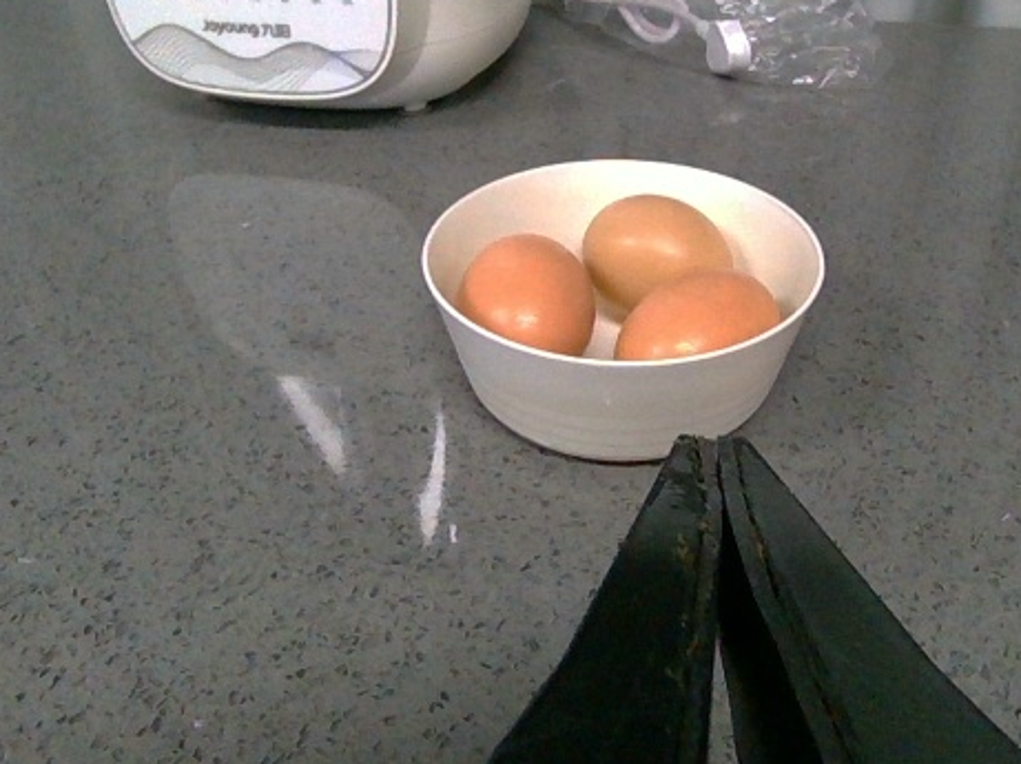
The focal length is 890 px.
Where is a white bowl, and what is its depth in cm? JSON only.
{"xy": [590, 406], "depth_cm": 22.8}
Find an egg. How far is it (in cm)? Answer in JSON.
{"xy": [526, 291], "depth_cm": 25.6}
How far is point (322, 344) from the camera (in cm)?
29.9
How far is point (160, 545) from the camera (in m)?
0.22
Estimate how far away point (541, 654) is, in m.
0.20
